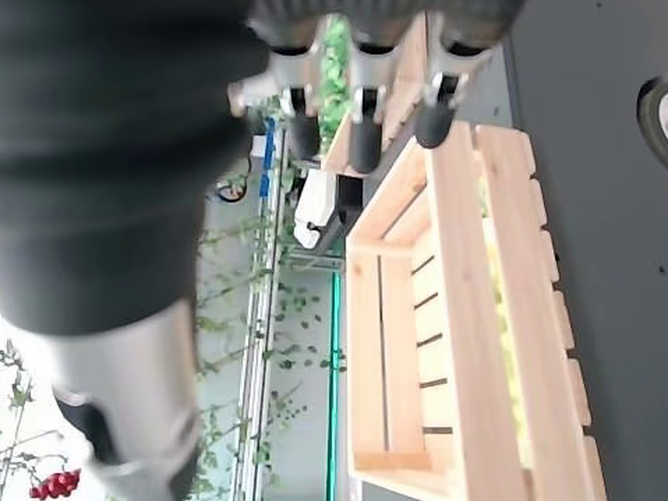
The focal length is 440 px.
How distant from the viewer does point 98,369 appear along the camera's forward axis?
0.068 m

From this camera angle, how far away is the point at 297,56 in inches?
5.29

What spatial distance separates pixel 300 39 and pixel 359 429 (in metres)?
0.588

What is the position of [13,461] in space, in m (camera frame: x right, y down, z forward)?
(-0.735, 0.483, 0.956)

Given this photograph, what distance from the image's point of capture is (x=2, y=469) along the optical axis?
943 mm

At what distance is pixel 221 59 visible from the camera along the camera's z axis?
0.060m

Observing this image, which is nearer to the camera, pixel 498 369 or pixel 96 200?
pixel 96 200

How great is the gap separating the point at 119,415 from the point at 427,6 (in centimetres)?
9.8

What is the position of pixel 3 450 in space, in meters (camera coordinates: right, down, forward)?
(-0.758, 0.458, 0.956)

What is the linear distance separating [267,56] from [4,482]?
1264 millimetres

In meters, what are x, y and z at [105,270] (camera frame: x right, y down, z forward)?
(-0.033, 0.003, 0.061)

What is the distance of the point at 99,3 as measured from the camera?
0.047m

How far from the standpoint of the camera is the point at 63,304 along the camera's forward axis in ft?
0.204

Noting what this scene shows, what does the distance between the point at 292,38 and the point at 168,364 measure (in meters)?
0.091

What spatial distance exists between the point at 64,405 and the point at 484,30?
0.114 m

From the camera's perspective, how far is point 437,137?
0.583 ft

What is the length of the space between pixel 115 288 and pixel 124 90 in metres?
0.028

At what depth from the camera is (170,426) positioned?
86 mm

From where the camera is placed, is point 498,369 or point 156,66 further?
point 498,369

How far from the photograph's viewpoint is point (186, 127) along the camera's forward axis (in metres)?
0.060

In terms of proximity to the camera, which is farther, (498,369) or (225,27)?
(498,369)
